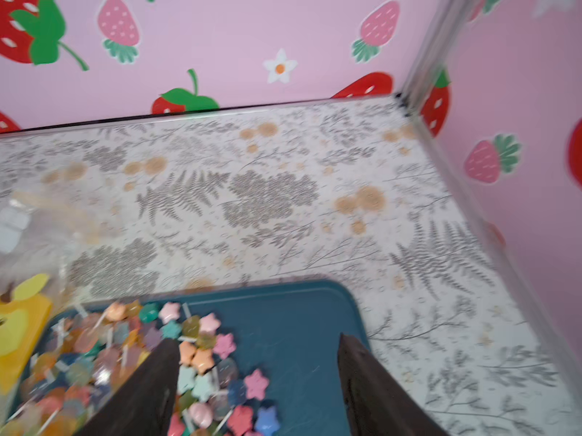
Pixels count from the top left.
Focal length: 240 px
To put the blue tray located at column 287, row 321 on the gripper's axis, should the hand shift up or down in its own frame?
down
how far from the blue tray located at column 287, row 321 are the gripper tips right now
208 mm
